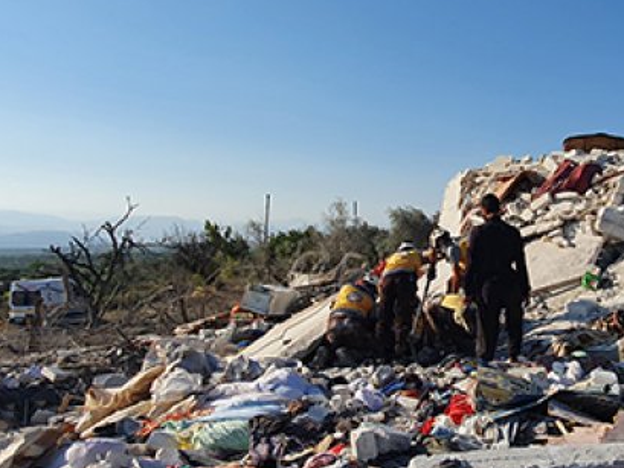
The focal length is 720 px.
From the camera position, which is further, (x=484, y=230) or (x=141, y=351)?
(x=141, y=351)

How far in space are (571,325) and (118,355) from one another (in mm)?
5721

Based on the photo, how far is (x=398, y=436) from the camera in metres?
4.57

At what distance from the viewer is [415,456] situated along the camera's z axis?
436 cm

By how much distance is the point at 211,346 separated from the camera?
31.5 ft

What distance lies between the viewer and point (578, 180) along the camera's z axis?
1223 centimetres

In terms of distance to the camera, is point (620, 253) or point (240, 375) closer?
point (240, 375)

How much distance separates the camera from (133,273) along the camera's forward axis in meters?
19.8

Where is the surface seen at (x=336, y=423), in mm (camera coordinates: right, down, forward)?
(241, 1401, 5500)

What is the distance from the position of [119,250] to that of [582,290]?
9926mm

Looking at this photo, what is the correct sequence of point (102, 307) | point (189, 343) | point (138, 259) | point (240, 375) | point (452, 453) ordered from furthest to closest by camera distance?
point (138, 259), point (102, 307), point (189, 343), point (240, 375), point (452, 453)

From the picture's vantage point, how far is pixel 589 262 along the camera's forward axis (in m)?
9.96

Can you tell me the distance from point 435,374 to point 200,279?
44.0 ft

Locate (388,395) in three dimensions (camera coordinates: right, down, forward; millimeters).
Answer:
(706, 1376, 6206)

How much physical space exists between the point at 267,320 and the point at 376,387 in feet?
15.9

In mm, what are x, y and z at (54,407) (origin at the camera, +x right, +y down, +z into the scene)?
(-2495, 1773, 8276)

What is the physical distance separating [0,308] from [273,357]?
1499 centimetres

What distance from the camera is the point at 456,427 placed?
16.1 feet

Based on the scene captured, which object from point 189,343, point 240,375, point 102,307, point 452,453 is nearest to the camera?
point 452,453

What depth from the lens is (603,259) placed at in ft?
32.8

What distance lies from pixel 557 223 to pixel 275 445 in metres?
7.80

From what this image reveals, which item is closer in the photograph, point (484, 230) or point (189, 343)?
point (484, 230)

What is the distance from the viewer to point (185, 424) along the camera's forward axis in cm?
570
